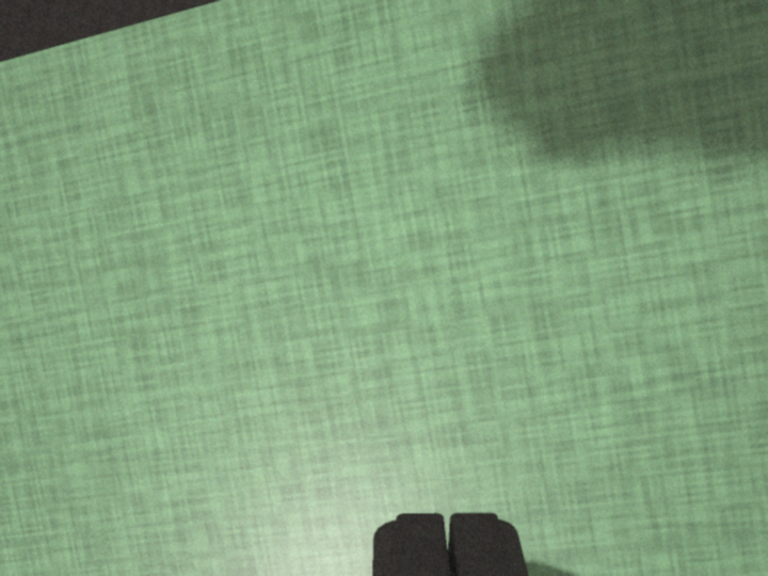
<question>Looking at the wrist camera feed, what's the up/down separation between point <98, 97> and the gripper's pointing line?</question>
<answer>0.050m up</answer>
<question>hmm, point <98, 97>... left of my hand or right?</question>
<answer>left</answer>
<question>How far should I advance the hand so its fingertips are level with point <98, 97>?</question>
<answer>0.180m</answer>
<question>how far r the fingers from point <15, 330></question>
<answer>0.234m</answer>
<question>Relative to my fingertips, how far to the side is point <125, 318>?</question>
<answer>0.122m left</answer>
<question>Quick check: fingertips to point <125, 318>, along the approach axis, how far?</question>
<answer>0.142m</answer>
